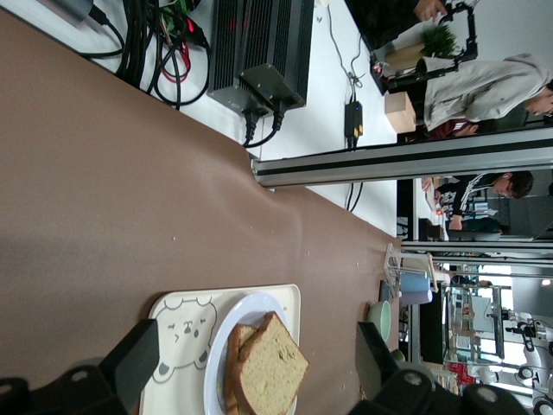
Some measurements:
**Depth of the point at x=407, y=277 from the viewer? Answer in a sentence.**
Relative to the camera, the point at x=407, y=277 sits at a depth of 137.9 cm.

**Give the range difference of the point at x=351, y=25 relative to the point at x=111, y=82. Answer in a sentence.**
Depth-wise, the point at x=351, y=25 exceeds the point at x=111, y=82 by 79.9 cm.

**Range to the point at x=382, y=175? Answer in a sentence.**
Looking through the camera, the point at x=382, y=175 is about 48.6 cm away.

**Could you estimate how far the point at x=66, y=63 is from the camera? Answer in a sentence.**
The camera is separated from the point at x=66, y=63 by 33.0 cm.

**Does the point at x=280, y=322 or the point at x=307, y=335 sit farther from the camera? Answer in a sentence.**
Seen from the camera, of the point at x=280, y=322 and the point at x=307, y=335 the further one is the point at x=307, y=335.

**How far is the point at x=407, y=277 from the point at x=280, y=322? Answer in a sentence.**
In the real scene, the point at x=407, y=277 and the point at x=280, y=322 are separated by 99.0 cm, point to point.

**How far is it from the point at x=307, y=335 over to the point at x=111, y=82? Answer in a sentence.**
The real-world distance between the point at x=307, y=335 and the point at x=111, y=82 is approximately 62.2 cm.

